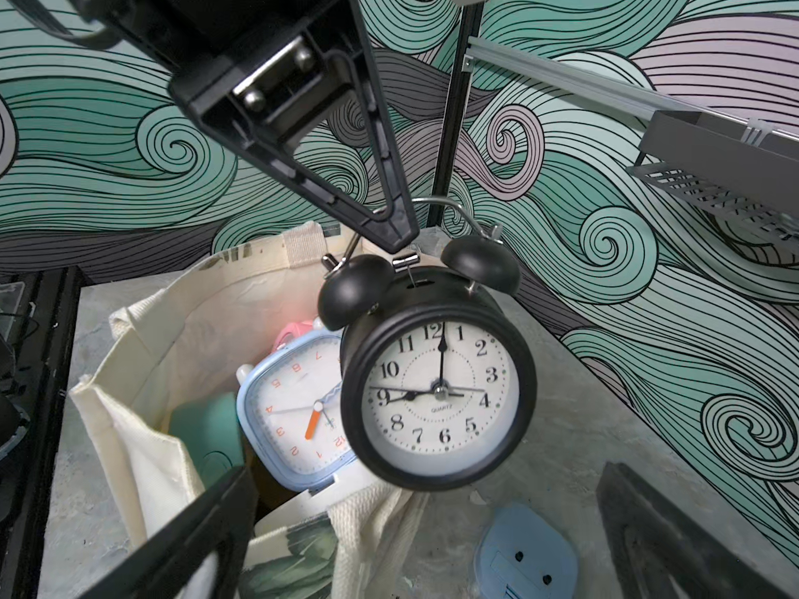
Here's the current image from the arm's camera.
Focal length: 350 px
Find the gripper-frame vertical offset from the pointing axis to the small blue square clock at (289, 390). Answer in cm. For the arm to point straight at the small blue square clock at (289, 390), its up/down shift in gripper coordinates is 8.4 centimetres down.
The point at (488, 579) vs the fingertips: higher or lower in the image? In the image, the point at (488, 579) appears lower than the fingertips.
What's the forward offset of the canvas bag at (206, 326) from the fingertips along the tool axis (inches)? The canvas bag at (206, 326) is 7.0 inches ahead.
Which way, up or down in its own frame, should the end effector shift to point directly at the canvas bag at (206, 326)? To aim directly at the canvas bag at (206, 326), the end effector must shift, in its own frame, down.
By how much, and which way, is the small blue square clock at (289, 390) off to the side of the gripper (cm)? For the small blue square clock at (289, 390): 9.5 centimetres left.
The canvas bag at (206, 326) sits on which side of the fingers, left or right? Left, no doubt.
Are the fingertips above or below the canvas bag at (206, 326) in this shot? The fingertips appear below the canvas bag at (206, 326) in the shot.
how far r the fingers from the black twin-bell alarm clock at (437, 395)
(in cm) About 5.7 centimetres from the black twin-bell alarm clock at (437, 395).
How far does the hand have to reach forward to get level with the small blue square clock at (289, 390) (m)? About 0.126 metres, forward only.
